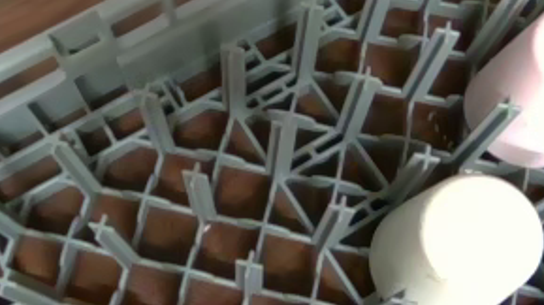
Input: In the real world, how wide is the white cup located at column 456, row 243 in cm?
Output: About 7.2 cm
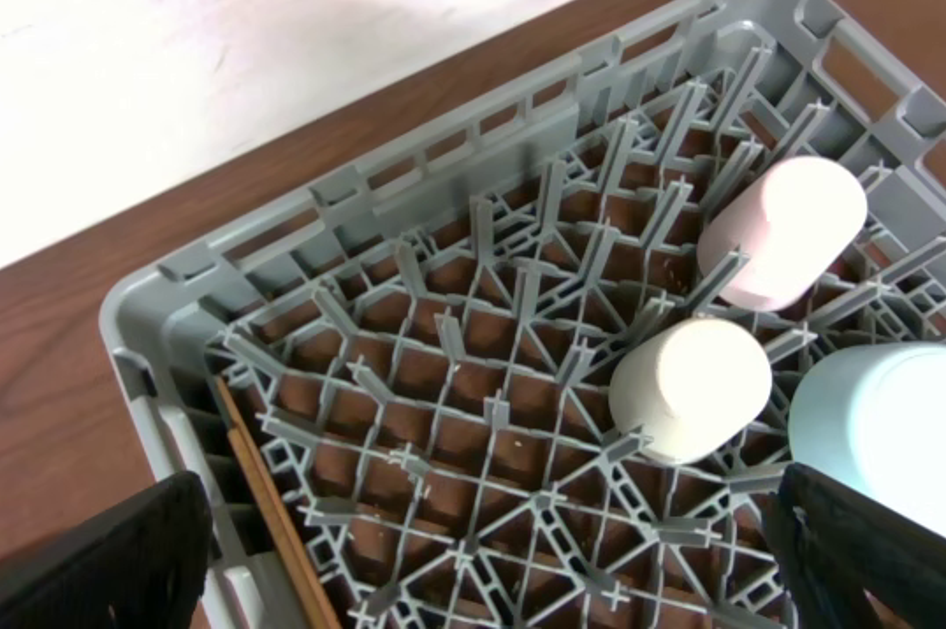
Input: In the real world, how wide is the pink cup located at column 792, row 222 in cm?
Output: About 6.3 cm
